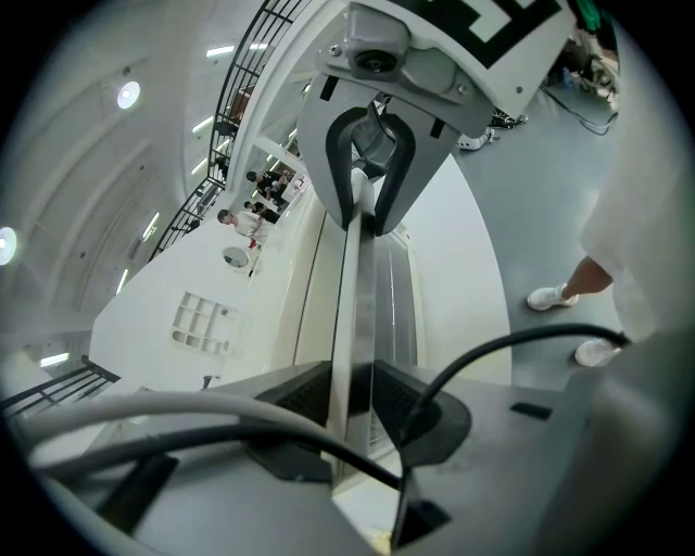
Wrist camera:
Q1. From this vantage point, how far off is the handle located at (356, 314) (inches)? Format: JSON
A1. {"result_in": 4.1}

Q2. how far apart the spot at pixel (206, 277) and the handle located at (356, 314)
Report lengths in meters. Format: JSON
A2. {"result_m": 3.868}

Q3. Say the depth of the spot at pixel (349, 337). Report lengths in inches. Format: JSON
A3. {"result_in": 3.9}

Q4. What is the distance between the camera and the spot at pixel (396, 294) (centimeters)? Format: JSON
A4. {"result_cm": 26.6}

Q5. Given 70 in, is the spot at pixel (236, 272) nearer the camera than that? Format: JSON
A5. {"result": false}

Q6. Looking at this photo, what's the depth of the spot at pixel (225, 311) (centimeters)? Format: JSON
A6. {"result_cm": 276.4}

